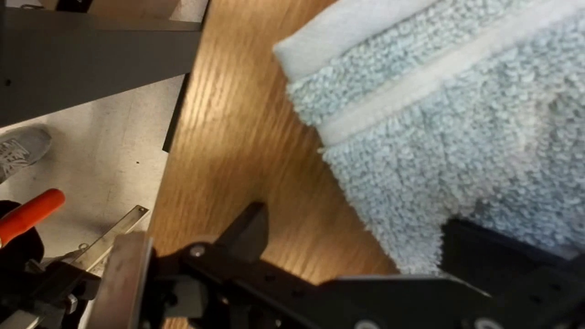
Please compute the straight-line distance between the grey shoe at pixel [25, 148] and the surface at [547, 186]. Give it in cm.
roughly 111.1 cm
Determine the distance from the surface at [487, 288] to the surface at [355, 242]. Give it in cm.
roughly 5.5 cm
Need depth of the grey shoe at pixel [25, 148] from the camera. Give it in cm.
roughly 88.8 cm
